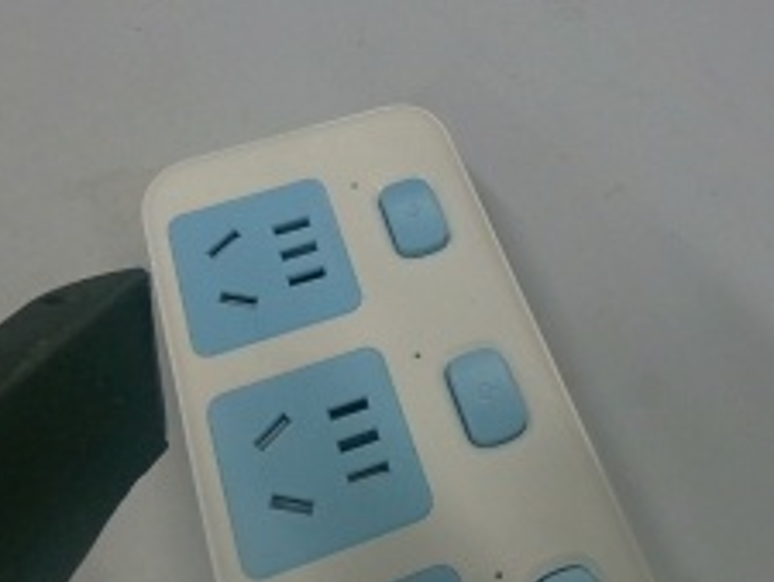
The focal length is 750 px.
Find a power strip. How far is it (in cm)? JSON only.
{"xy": [417, 532], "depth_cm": 12.8}
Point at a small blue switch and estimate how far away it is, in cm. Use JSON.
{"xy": [479, 377], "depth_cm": 14.1}
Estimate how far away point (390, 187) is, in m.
0.161
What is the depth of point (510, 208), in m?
0.195
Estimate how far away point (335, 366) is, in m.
0.142
